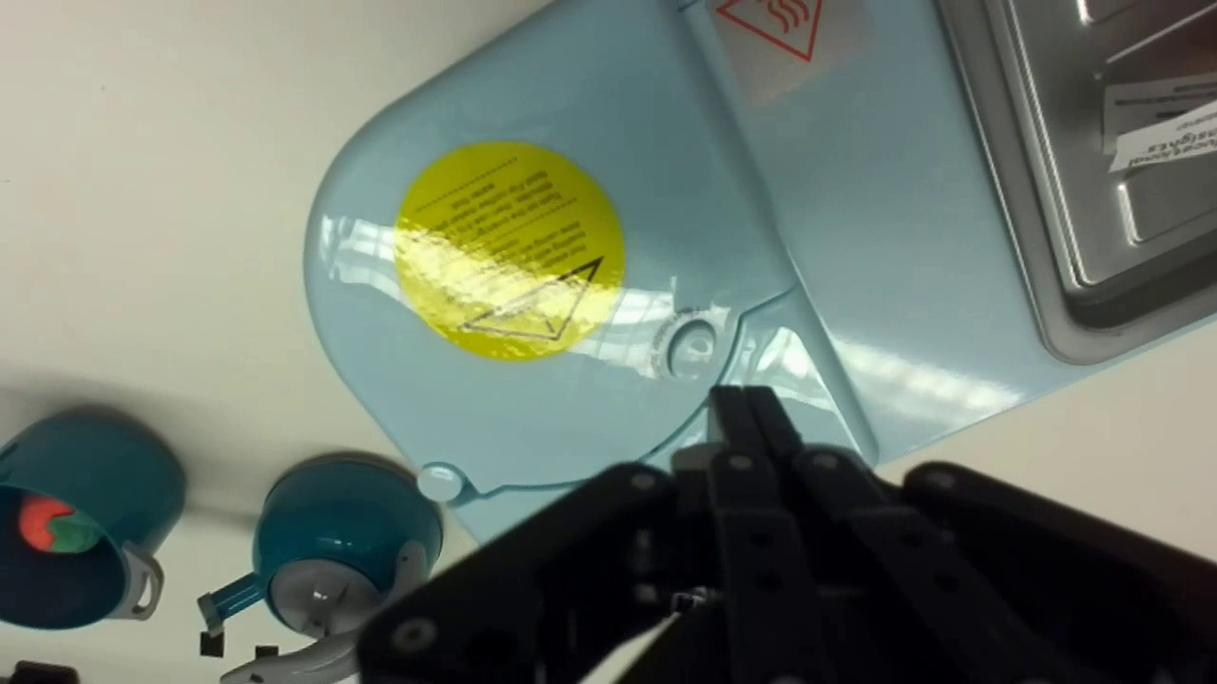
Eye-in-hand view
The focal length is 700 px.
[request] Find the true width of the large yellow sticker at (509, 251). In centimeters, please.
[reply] 6.4 centimeters.
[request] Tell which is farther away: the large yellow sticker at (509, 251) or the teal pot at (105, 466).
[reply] The teal pot.
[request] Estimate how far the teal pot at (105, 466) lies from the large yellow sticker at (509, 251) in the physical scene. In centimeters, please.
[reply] 37.0 centimeters.
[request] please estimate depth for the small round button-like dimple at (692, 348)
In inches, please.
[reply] 8.2 inches.
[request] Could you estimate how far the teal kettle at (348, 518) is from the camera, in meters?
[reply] 0.442 meters.
